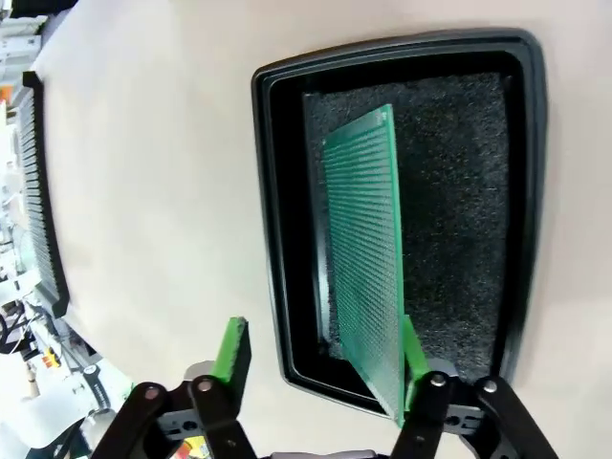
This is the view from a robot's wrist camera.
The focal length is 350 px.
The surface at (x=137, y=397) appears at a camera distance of 9.1 cm.
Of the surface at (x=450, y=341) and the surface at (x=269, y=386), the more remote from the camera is the surface at (x=269, y=386).
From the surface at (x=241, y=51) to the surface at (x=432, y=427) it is 22.8 cm.
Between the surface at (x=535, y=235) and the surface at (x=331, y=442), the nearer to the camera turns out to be the surface at (x=535, y=235).
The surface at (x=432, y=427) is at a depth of 7.7 cm.
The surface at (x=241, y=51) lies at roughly 20.3 cm from the camera.
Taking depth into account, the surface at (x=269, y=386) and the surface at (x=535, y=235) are 23.6 cm apart.
